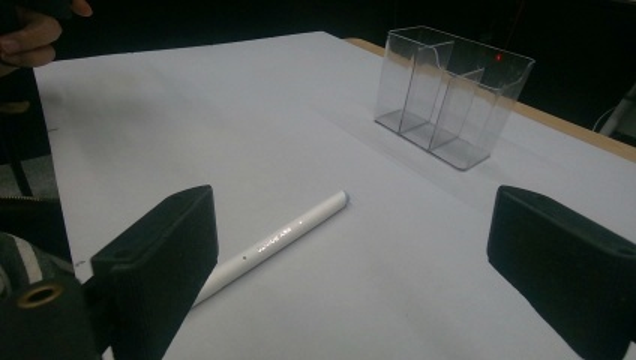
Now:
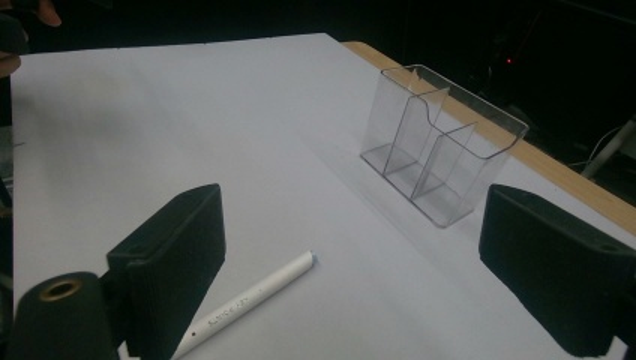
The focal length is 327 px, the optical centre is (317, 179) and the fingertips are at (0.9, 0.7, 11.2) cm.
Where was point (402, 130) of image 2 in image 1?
[410, 97]
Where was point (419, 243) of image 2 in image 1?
[443, 185]
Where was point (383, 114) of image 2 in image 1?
[390, 89]
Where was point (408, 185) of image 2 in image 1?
[424, 139]
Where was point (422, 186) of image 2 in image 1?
[437, 140]
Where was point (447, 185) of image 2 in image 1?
[461, 138]
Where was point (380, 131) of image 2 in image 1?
[389, 101]
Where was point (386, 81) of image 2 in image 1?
[394, 41]
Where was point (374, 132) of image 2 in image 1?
[384, 102]
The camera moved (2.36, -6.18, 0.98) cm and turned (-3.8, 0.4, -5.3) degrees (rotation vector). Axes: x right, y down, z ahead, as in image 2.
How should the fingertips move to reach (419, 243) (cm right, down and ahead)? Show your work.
Match in image 1: (443, 185)
Lens distortion: small
Without the rotation = (443, 185) rotated by (3.8, -0.4, 5.3) degrees = (440, 175)
Shift in y = 175 - 243 = -68 px
Pixels from centre = 175 - 179 = -4 px
Depth = (focal length × move down - pixels from centre × move ahead) / shift = (327 × (-6.18) - (-4) × 0.98) / (-68) = (-2020.86 - (-3.92)) / (-68) = -2016.94 / (-68) = 29.7 cm
Right of the camera = (x - centre x) × depth / focal length = (419 - 317) × 29.7 / 327 = 9.3 cm
Down from the camera = (y - centre y) × depth / focal length = (243 - 179) × 29.7 / 327 = 5.8 cm
Offset = (right, down, depth) - fingertips = (9.3, 5.8, 29.7) - (0.9, 0.7, 11.2) = (8.4, 5.1, 18.5) cm
If I closed now, would that point be between the fingertips? no
